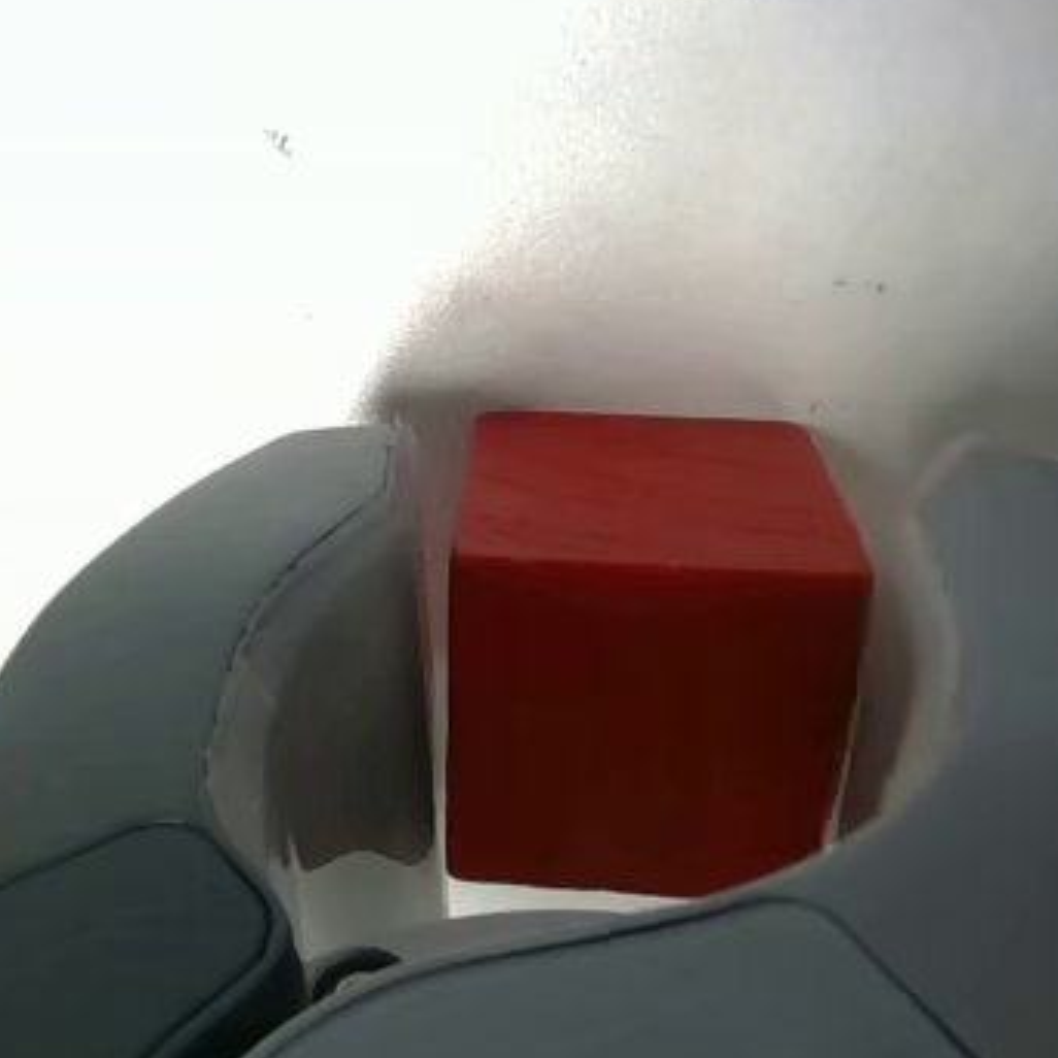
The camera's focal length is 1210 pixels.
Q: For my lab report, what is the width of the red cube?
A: I'd put it at 39 millimeters.
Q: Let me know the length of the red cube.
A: Roughly 55 millimeters.
